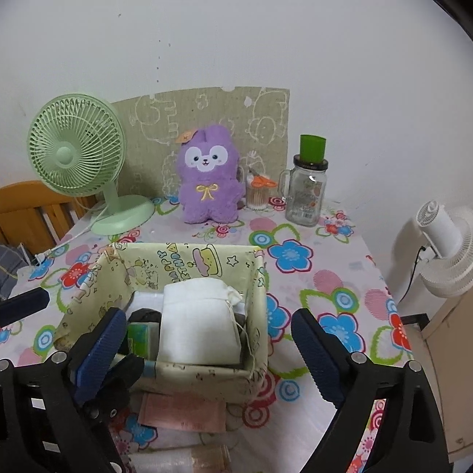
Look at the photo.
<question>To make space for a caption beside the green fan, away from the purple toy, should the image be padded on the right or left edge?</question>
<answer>left</answer>
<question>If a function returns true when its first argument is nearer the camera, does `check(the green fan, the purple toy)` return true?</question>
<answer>yes</answer>
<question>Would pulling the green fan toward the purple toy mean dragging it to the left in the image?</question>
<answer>no</answer>
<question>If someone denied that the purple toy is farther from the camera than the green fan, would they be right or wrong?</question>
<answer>wrong</answer>
